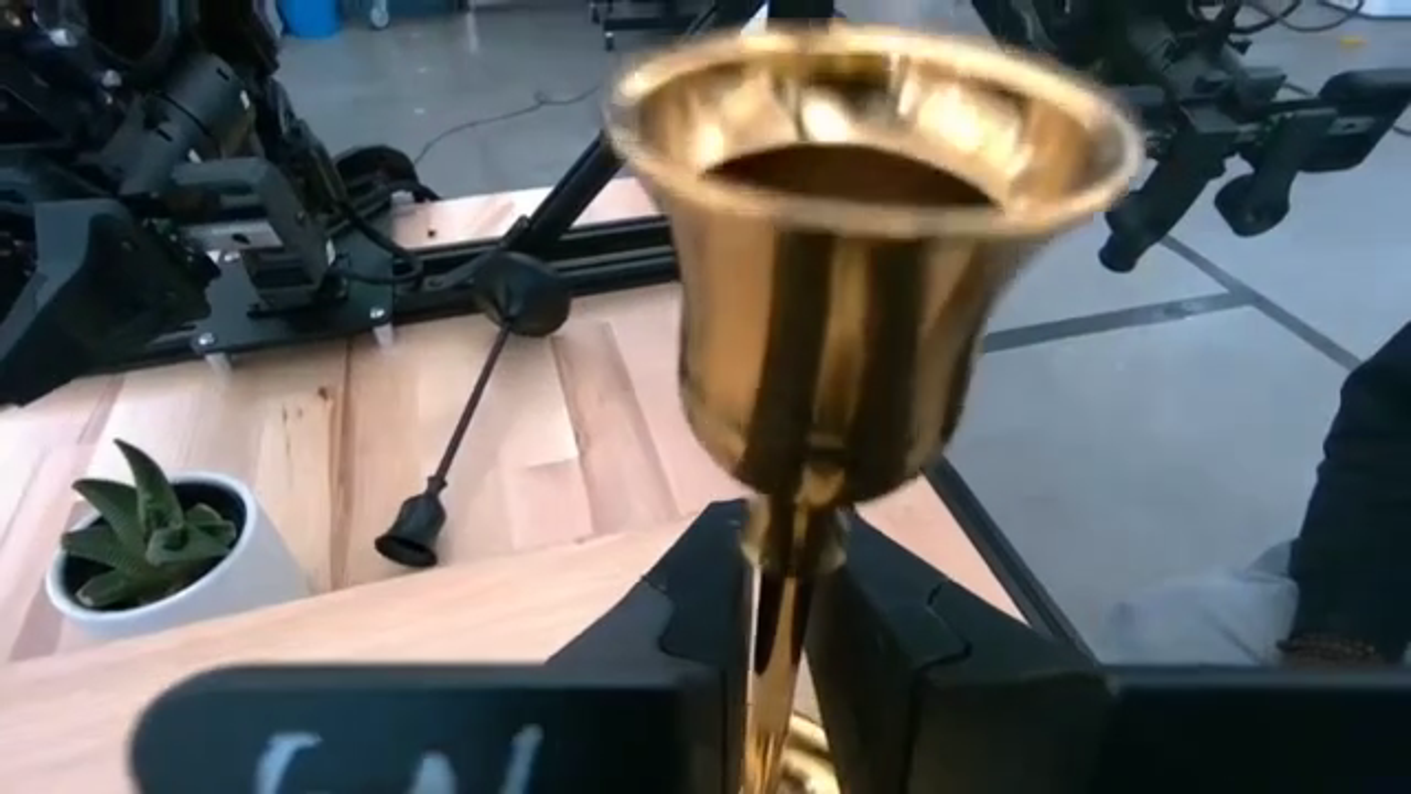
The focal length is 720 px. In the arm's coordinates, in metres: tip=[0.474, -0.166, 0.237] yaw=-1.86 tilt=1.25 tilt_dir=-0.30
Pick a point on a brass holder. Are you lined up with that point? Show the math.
Brass holder: at (865, 162)
Going straight down, the gripper lands at: (777, 527)
Gap right in the picture ≈ 0.003 m
Gap up in the picture ≈ -0.004 m
Picture right, in the arm's axes = (cos(yaw), sin(yaw)) = (cos(-1.86), sin(-1.86)) = (-0.285, -0.958)
Picture up, in the arm's axes = (-sin(yaw), cos(yaw)) = (0.958, -0.285)
Move = gap right × picture right + gap up × picture up = 0.003 × (-0.285, -0.958) + (-0.004) × (0.958, -0.285) = (-0.005, -0.002) m
Target = tip + move = (0.474, -0.166) + (-0.005, -0.002) = (0.469, -0.168) m
Distance to move = √((-0.005)² + (-0.002)²) = 0.005 m
Lined up (within 0.02 m)? 0.005 < 0.02, so yes
